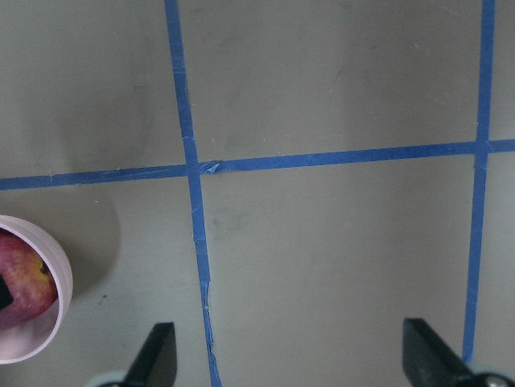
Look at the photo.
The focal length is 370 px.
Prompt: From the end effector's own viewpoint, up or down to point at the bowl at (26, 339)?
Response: Down.

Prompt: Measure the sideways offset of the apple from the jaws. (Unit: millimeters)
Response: 179 mm to the left.

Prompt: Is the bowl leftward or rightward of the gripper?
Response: Left.

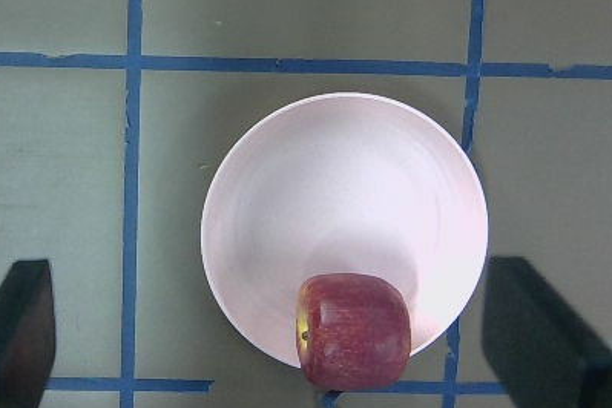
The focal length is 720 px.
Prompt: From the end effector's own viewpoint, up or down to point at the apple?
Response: Down.

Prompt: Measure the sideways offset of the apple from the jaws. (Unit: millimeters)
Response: 69 mm to the right.

